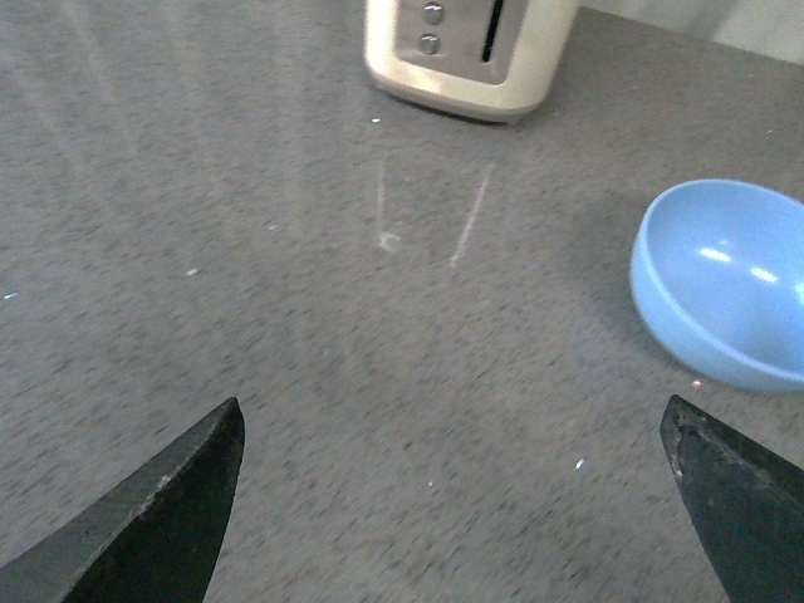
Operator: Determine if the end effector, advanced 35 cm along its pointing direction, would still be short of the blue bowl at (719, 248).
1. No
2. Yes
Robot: 1
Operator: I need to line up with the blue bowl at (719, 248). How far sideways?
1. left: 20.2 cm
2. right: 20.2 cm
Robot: 2
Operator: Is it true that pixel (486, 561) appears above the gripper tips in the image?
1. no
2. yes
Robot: 1
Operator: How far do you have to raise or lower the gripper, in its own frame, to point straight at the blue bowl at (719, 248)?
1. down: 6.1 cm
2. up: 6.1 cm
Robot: 1
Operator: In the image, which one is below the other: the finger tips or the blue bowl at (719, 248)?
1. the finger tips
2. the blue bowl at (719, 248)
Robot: 1
